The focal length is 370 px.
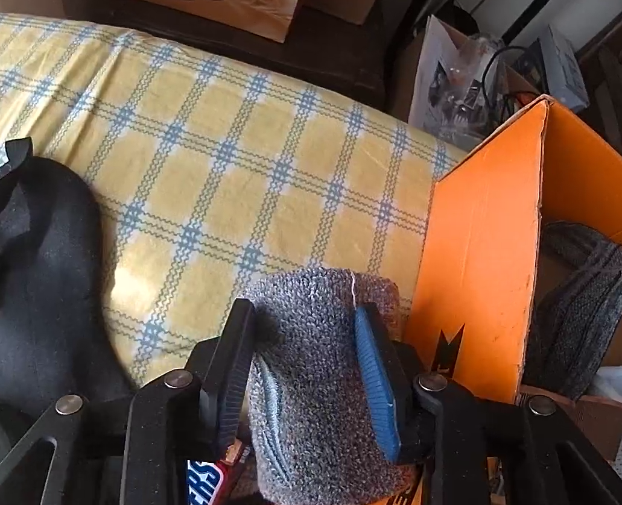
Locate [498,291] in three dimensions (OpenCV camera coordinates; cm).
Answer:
(6.2, 1.4, 11.2)

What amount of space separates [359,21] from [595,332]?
1.644 ft

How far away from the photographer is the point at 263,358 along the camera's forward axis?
4.26 inches

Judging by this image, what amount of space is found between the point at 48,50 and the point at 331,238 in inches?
7.85

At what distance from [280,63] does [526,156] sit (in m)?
0.38

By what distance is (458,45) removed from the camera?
17.48 inches

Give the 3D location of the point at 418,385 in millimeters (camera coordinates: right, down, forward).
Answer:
(24, 30, 78)

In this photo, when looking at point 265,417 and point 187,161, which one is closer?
point 265,417

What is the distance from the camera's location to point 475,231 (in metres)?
0.14

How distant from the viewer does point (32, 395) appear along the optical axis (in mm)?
114

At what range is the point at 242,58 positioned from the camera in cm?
41.6

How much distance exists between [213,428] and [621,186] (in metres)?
0.21

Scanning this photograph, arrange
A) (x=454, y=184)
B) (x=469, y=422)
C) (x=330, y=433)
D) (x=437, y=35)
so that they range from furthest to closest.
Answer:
(x=437, y=35)
(x=454, y=184)
(x=330, y=433)
(x=469, y=422)

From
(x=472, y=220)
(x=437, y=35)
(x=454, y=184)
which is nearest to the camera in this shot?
(x=472, y=220)

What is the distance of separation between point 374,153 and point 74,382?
187 mm

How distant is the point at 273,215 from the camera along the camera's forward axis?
17.4 centimetres

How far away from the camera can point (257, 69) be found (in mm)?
191

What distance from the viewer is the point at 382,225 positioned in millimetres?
190

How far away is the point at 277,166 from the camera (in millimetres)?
180

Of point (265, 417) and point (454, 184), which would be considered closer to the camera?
point (265, 417)

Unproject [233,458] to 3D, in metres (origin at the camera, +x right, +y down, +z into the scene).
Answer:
(-0.029, 0.080, 0.125)

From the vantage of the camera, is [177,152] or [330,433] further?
[177,152]

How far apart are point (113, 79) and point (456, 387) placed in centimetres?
20.5
